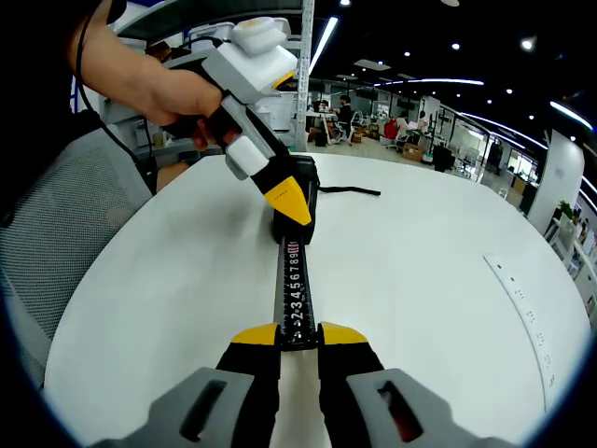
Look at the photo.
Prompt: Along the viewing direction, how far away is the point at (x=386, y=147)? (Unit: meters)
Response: 4.412 m

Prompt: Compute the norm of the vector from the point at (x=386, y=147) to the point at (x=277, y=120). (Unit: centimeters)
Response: 435.0 cm

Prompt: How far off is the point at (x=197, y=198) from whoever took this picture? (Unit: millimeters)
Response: 294 mm

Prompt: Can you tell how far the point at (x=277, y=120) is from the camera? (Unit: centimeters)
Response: 102.7 cm

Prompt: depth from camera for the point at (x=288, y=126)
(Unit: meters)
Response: 1.062 m

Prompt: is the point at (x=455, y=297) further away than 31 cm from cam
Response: no

